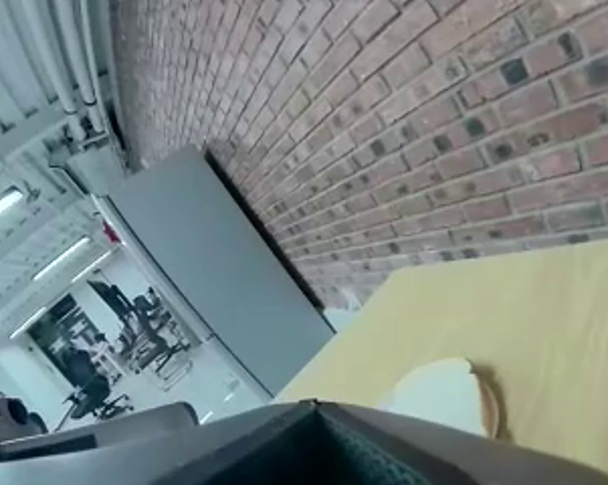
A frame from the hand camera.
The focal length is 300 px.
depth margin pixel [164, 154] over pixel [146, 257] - 1.00 meters
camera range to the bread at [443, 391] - 0.30 meters
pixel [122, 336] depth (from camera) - 4.22 meters
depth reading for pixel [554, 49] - 0.36 meters
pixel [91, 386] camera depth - 3.94 meters
